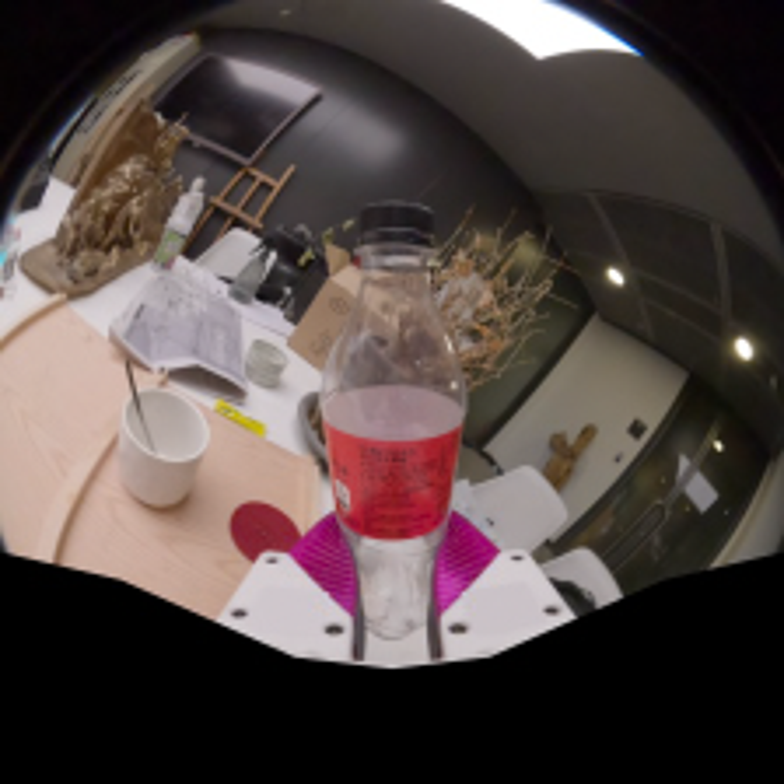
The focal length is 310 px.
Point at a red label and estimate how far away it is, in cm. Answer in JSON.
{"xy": [379, 488], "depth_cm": 9.3}
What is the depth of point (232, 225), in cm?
182.7
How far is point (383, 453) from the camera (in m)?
0.088
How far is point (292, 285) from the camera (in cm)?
175.3
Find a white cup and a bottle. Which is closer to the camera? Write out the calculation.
White cup: pixel (176, 432), depth ~ 25.1 cm
Bottle: pixel (393, 386), depth ~ 8.4 cm
Comparison: 8.4 < 25.1
Closer: bottle
